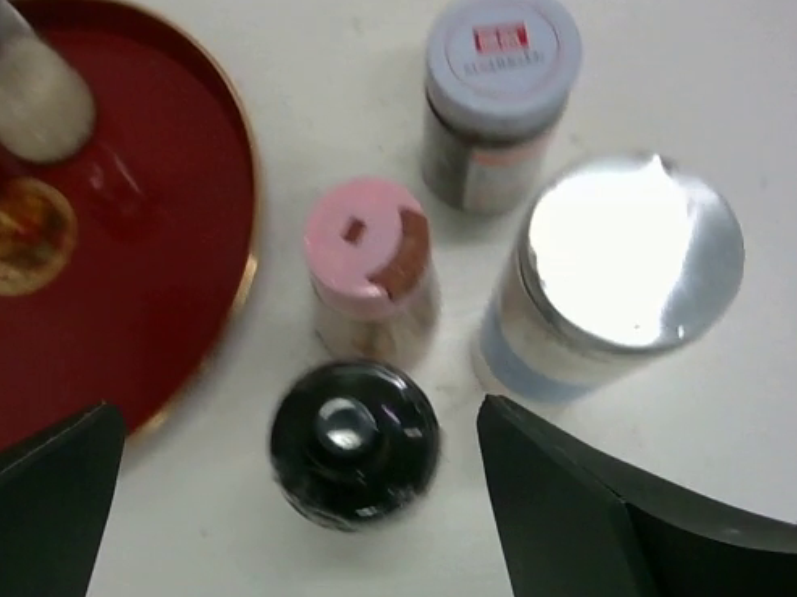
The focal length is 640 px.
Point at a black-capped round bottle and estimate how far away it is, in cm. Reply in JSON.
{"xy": [354, 432], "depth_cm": 19.0}
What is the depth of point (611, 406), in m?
0.305
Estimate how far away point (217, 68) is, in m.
0.347
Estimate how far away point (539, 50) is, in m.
0.250
